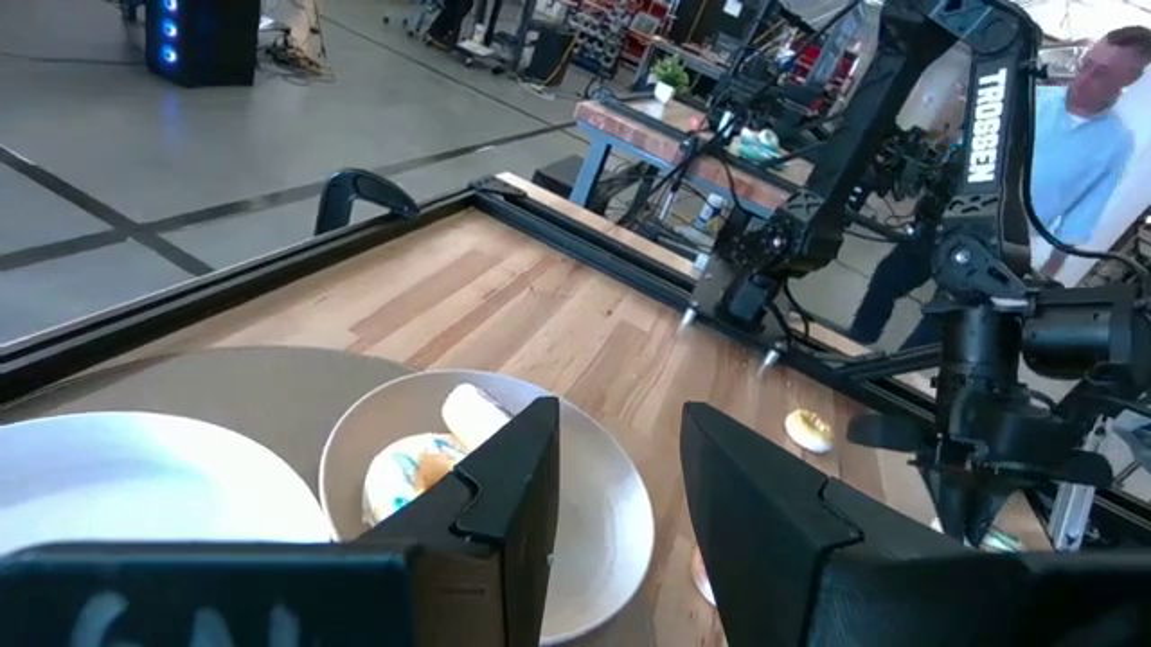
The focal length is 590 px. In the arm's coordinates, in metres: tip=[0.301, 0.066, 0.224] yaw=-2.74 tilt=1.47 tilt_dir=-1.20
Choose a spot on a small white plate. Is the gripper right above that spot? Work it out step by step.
Small white plate: pixel (114, 477)
Spot straight below the gripper: below the image
Error right in the image ≈ -0.187 m
Error up in the image ≈ 0.137 m
Image right, in the arm's axes = (cos(yaw), sin(yaw)) = (cos(-2.74), sin(-2.74)) = (-0.920, -0.391)
Image up, in the arm's axes = (-sin(yaw), cos(yaw)) = (0.391, -0.920)
Move = error right × image right + error up × image up = -0.187 × (-0.920, -0.391) + 0.137 × (0.391, -0.920) = (0.226, -0.053) m
Goal = tip + move = (0.301, 0.066) + (0.226, -0.053) = (0.527, 0.013) m
Length of the move = √(0.226² + (-0.053)²) = 0.232 m
Lined up (within 0.02 m)? 0.232 ≥ 0.02, so no
